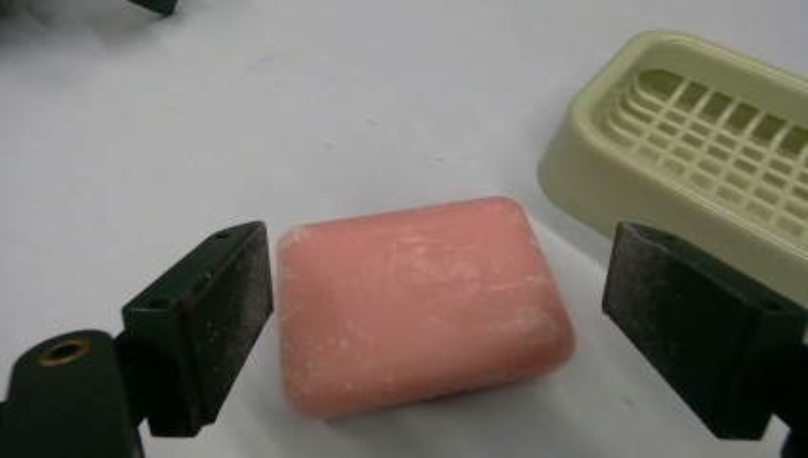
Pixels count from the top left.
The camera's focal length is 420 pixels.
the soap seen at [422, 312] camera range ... 11 cm
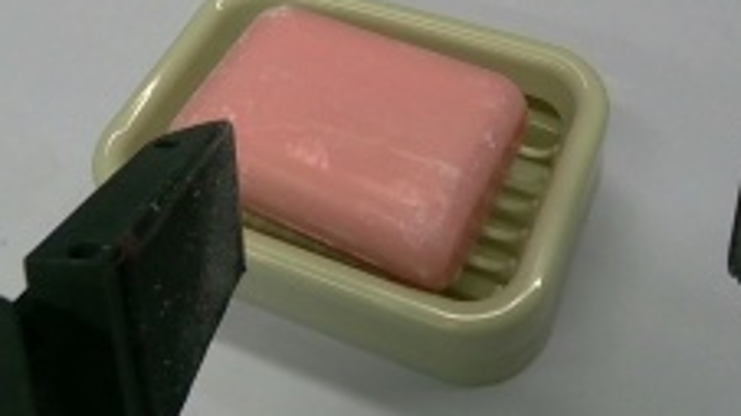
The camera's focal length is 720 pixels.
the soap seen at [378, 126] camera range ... 17 cm
